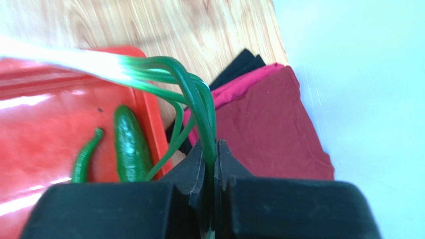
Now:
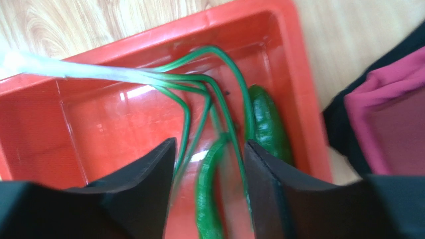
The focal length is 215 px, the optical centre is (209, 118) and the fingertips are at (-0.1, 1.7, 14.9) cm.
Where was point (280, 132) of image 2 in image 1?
[141, 138]
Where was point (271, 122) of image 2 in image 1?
[134, 131]
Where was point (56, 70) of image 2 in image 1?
out of view
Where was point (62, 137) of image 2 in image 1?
out of view
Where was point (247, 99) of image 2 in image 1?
[116, 115]
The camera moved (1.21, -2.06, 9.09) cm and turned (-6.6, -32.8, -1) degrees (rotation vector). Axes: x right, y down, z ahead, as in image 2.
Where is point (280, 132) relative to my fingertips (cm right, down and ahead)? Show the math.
Same point in image 1: (141, 138)
Lens distortion: small
Without the rotation = (141, 138) rotated by (6.6, 32.8, 1) degrees = (268, 112)
Shift in y = 112 - 132 = -20 px
Pixels from centre = 112 - 118 = -6 px
Depth = (focal length * move down - pixels from centre * move ahead) / shift = (215 * (-2.06) - (-6) * 9.09) / (-20) = (-442.9 - (-54.54)) / (-20) = -388.36 / (-20) = 19.4 cm
Right of the camera = (x - centre x) * depth / focal length = (280 - 209) * 19.4 / 215 = 6.4 cm
Down from the camera = (y - centre y) * depth / focal length = (132 - 118) * 19.4 / 215 = 1.3 cm
Offset = (right, down, depth) - fingertips = (6.4, 1.3, 19.4) - (-0.1, 1.7, 14.9) = (6.5, -0.4, 4.5) cm
Would the fingertips close on that exact spot? no
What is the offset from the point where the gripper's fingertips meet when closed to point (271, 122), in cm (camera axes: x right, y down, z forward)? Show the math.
Same point in image 1: (134, 131)
Lens distortion: small
Without the rotation = (134, 131) rotated by (6.6, 32.8, 1) degrees = (261, 105)
Shift in y = 105 - 122 = -17 px
Pixels from centre = 105 - 118 = -13 px
Depth = (focal length * move down - pixels from centre * move ahead) / shift = (215 * (-2.06) - (-13) * 9.09) / (-17) = (-442.9 - (-118.17)) / (-17) = -324.73 / (-17) = 19.1 cm
Right of the camera = (x - centre x) * depth / focal length = (271 - 209) * 19.1 / 215 = 5.5 cm
Down from the camera = (y - centre y) * depth / focal length = (122 - 118) * 19.1 / 215 = 0.4 cm
Offset = (right, down, depth) - fingertips = (5.5, 0.4, 19.1) - (-0.1, 1.7, 14.9) = (5.6, -1.3, 4.2) cm
Would the fingertips close on that exact spot? no
